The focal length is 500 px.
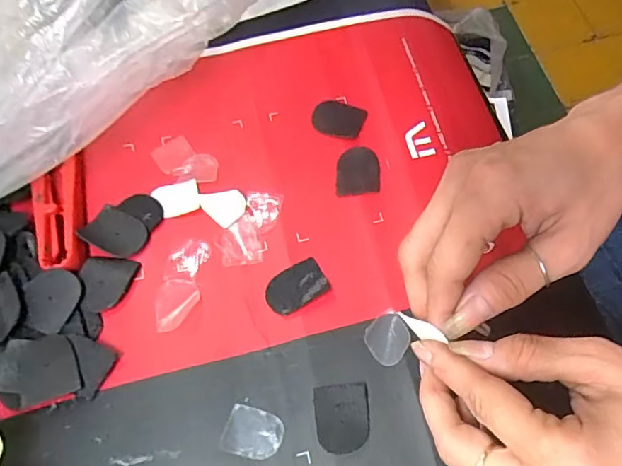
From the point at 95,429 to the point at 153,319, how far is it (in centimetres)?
6.1

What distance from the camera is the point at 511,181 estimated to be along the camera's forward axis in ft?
0.597

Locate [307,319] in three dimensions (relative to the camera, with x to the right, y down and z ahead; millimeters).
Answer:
(-1, 49, 281)

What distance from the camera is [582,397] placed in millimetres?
173

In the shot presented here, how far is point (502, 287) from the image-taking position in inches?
7.80

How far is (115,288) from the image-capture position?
0.998ft

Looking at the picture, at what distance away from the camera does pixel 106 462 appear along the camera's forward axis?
0.858 ft

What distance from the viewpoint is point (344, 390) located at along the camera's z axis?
258 mm

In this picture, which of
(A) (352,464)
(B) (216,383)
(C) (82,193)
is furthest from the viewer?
(C) (82,193)

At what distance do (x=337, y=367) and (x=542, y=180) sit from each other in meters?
0.145

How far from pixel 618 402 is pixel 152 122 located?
31.9 cm

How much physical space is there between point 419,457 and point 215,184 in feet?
0.660

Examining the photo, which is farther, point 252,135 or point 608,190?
point 252,135

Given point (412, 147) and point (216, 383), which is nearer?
point (216, 383)

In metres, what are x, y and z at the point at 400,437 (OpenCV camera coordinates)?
(0.045, 0.104, 0.242)

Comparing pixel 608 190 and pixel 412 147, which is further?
pixel 412 147

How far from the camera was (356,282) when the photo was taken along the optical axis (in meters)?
0.285

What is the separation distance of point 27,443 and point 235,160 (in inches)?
7.46

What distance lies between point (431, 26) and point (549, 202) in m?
0.244

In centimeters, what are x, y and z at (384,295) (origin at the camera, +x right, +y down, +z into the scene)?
(4.2, 3.6, 27.8)

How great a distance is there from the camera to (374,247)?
0.294 m

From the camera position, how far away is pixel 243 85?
364mm

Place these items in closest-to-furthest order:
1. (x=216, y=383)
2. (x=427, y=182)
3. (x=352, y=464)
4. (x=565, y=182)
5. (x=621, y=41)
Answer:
(x=565, y=182)
(x=352, y=464)
(x=216, y=383)
(x=427, y=182)
(x=621, y=41)
